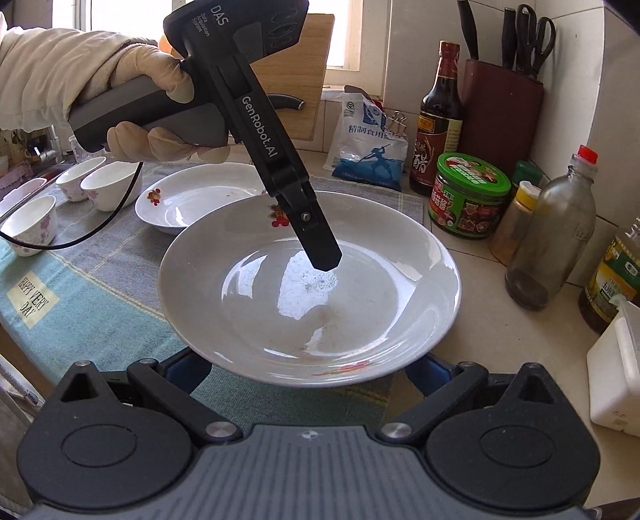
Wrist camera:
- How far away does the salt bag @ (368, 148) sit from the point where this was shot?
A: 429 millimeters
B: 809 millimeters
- A
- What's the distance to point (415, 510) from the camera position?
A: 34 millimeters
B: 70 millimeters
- A
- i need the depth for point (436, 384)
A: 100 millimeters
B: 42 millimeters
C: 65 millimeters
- A
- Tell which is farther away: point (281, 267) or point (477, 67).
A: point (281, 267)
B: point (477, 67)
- B
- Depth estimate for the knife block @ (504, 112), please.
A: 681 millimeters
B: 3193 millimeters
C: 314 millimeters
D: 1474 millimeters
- C
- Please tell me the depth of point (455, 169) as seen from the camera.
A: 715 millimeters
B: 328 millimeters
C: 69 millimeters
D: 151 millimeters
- B
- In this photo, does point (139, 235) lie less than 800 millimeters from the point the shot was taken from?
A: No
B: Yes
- B
